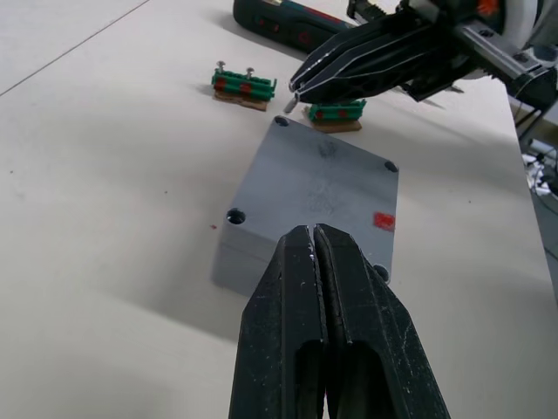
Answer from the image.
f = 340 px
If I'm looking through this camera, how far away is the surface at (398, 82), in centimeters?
Roughly 17 cm from the viewpoint.
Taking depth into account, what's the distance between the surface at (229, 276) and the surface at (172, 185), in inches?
approx 3 in
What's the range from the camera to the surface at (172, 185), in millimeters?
202 mm or so.
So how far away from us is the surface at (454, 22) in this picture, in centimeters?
It's about 16 cm away.
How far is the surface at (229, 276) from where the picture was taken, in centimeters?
Close to 16 cm.
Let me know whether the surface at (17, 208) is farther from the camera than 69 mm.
Yes
